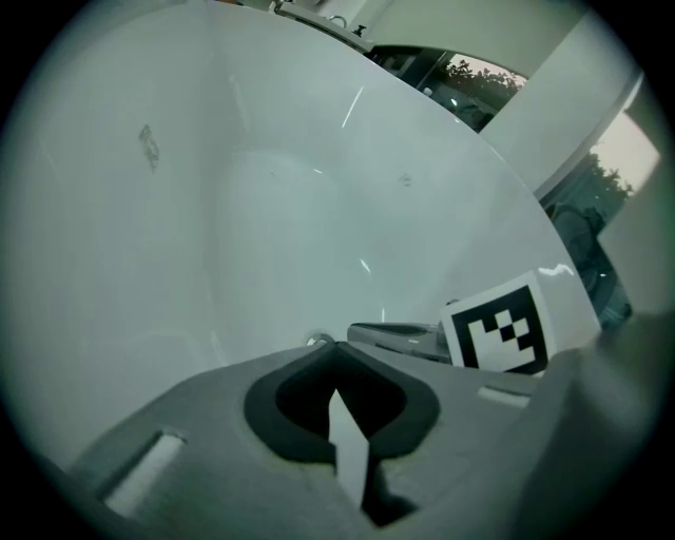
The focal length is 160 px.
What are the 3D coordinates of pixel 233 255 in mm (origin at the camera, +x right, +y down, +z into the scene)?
(-230, -27, 315)

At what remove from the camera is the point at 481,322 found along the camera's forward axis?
0.070 meters

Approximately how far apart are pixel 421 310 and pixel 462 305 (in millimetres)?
301

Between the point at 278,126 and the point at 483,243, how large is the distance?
30.80 inches

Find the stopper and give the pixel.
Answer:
(320, 340)

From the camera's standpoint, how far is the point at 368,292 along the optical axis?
1.349ft

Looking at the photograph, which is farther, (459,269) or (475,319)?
(459,269)

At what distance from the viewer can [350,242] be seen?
0.465 meters

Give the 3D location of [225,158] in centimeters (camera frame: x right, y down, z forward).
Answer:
(-36.1, -35.0, 38.6)

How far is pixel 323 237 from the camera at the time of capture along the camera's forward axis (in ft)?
1.455

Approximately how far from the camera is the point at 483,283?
25.0cm

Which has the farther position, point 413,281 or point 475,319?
point 413,281

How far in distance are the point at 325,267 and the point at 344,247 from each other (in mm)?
89

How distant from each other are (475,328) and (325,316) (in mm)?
310

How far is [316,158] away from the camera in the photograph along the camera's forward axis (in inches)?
22.47

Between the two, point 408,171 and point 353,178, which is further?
point 353,178

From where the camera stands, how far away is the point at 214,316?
0.830 ft

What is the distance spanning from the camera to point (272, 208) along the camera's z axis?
0.418 m
